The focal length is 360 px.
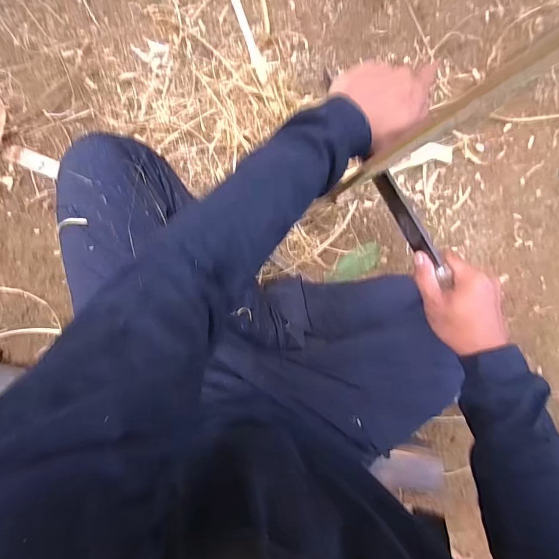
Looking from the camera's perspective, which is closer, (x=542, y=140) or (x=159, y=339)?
(x=159, y=339)

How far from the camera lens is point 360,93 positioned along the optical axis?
34.9 centimetres

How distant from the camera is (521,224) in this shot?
0.728 metres

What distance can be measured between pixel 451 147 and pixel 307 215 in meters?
0.297

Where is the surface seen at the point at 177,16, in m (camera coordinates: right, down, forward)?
(-0.182, -0.461, 0.610)

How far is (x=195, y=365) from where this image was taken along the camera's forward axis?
21.6 cm

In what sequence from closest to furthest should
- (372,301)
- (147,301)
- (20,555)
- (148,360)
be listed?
1. (20,555)
2. (148,360)
3. (147,301)
4. (372,301)

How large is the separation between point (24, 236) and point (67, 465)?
637mm

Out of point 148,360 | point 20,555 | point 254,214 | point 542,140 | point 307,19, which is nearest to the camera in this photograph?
point 20,555

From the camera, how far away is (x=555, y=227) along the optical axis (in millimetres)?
740

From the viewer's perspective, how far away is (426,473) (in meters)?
0.641

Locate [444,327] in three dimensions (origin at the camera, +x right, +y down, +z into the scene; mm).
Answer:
(176, 52, 400)

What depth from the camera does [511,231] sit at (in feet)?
2.389

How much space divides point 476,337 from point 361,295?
0.733ft

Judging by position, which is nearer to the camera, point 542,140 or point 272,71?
point 272,71

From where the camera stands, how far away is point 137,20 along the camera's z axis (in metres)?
0.606

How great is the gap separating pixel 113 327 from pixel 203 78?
56.9 centimetres

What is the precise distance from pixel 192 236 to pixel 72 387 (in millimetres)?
137

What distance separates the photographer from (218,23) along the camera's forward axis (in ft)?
2.052

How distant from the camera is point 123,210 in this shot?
389mm

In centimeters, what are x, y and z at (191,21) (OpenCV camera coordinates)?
(-15.8, -45.7, 61.7)

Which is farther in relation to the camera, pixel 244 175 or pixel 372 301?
pixel 372 301

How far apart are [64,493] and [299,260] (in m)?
0.576
